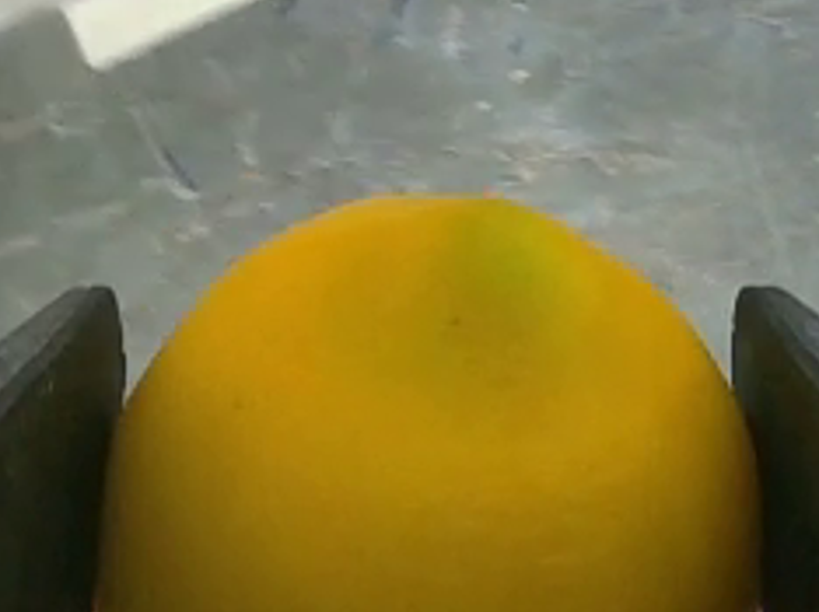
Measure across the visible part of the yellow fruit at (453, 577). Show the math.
Actual size ≈ 5.7 cm
Endpoints: (103, 577), (757, 577)
Apparent size = 757 - 103 = 654 px
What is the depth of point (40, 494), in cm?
11.2
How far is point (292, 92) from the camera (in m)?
0.30
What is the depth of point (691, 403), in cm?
12.0
